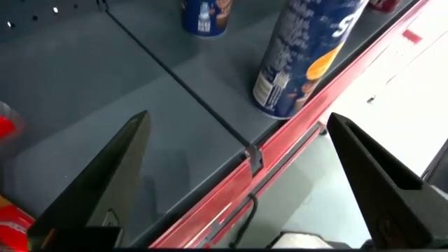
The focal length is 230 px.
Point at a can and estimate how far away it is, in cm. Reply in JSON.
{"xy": [316, 22], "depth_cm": 17.6}
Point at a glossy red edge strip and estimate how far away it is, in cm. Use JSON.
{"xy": [185, 234], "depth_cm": 21.0}
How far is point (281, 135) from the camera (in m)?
0.269
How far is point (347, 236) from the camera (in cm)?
117.1
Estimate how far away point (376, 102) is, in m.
1.577
